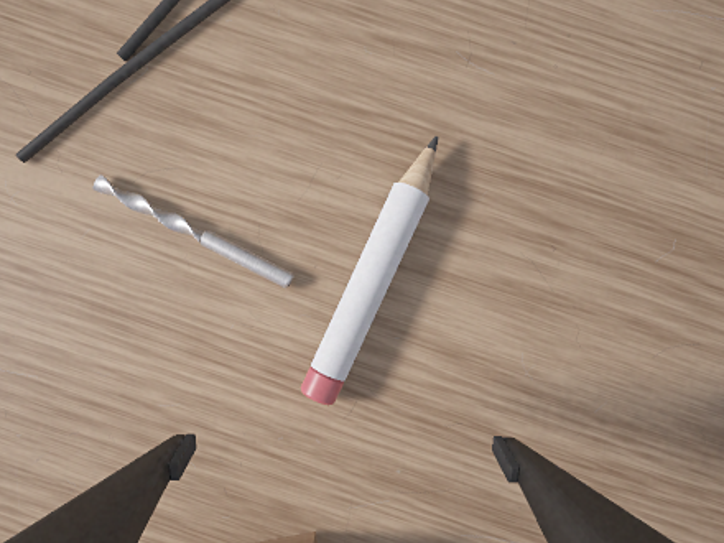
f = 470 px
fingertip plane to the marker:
5.5 cm
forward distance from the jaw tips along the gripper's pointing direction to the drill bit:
6.9 cm
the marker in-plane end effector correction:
right 0.9 cm; up 3.1 cm
